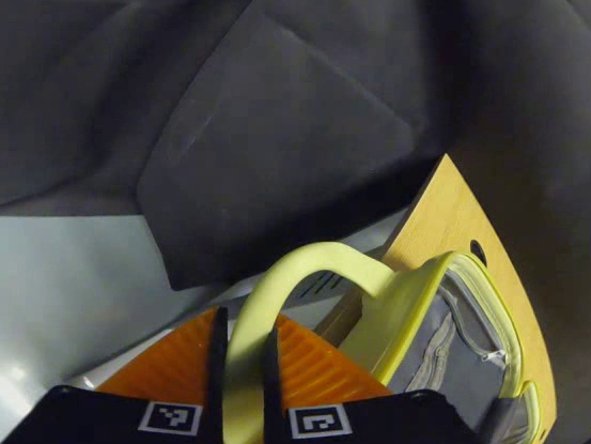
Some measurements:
Question: How do the surface at (44, 238) and the surface at (260, 105) compare, which is closer to the camera? Use a full sentence.
Answer: Of the surface at (44, 238) and the surface at (260, 105), the one in front from the camera's view is the surface at (260, 105).

Question: Find the distance between the surface at (330, 86) and the surface at (260, 105). A rough figure will do. Use a full sentence.
Answer: The estimated distance from the surface at (260, 105) to the surface at (330, 86) is 139 millimeters.

Question: Camera-to-surface at (298, 158) range? A rough figure will do. Use a full sentence.
Answer: In this image, the depth of the surface at (298, 158) is roughly 664 millimeters.

